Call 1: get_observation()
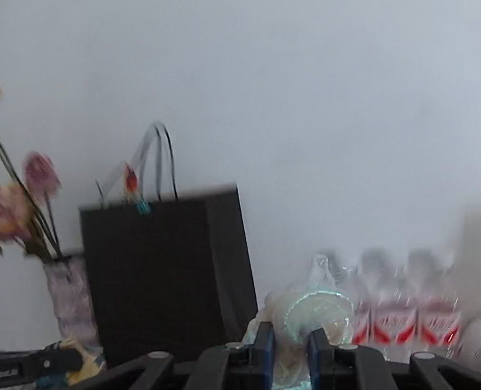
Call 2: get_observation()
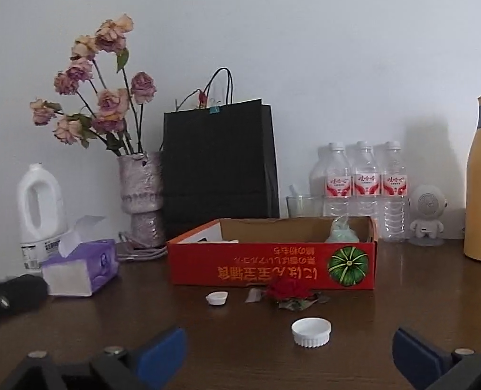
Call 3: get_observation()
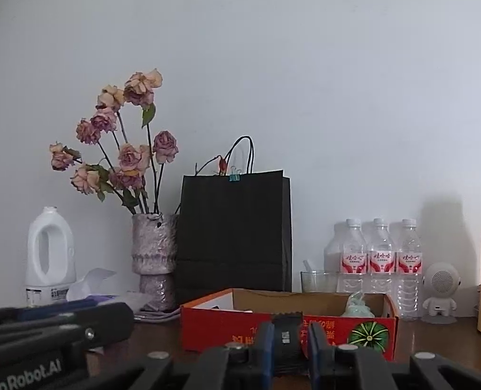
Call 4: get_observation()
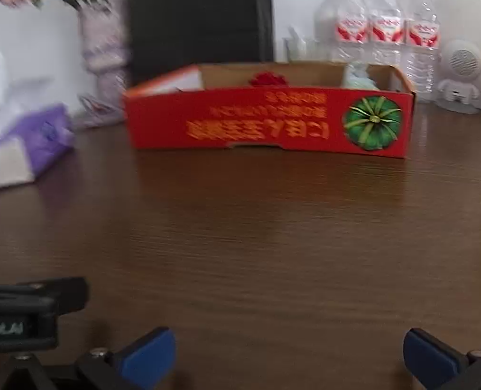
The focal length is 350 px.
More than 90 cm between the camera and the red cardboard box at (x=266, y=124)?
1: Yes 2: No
2: No

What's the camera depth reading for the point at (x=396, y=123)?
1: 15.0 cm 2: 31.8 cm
2: 31.8 cm

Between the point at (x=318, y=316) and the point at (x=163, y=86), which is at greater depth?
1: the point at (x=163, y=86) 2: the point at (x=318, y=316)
1: the point at (x=163, y=86)

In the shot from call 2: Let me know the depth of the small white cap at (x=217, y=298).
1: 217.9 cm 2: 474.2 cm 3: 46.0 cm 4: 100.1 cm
3: 46.0 cm

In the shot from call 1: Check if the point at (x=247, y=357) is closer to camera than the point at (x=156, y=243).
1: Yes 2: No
1: Yes

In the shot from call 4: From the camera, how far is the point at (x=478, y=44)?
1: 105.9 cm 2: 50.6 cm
2: 50.6 cm

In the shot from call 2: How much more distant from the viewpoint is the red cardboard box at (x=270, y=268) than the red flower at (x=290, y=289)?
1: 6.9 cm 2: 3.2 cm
1: 6.9 cm

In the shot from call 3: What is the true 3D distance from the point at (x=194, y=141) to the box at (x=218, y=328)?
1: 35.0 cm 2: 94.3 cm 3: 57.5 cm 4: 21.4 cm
3: 57.5 cm

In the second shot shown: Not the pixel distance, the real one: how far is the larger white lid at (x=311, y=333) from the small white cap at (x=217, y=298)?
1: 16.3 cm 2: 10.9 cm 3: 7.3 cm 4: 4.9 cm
1: 16.3 cm

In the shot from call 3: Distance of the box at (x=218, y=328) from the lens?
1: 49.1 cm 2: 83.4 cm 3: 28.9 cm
1: 49.1 cm

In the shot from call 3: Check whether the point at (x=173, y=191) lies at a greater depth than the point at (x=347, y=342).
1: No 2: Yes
2: Yes

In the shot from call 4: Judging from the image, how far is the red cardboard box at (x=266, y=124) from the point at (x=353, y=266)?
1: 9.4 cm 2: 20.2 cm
2: 20.2 cm

